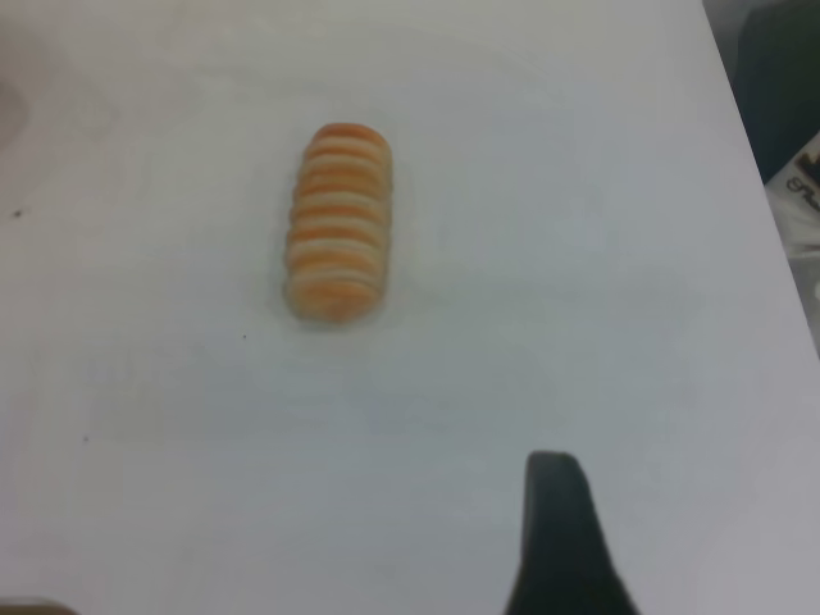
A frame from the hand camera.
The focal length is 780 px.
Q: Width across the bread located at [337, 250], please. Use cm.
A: 6.1 cm.
